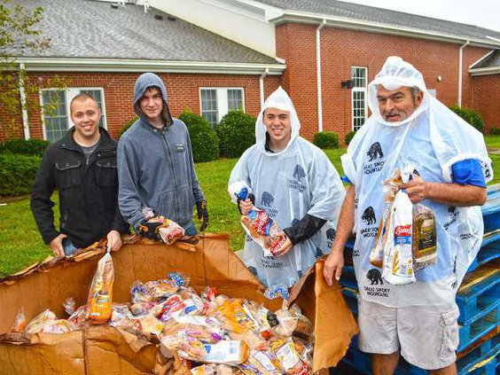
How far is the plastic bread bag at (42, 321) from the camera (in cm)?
236.3
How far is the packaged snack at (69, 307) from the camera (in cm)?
259.6
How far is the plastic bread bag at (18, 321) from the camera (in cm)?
236.1
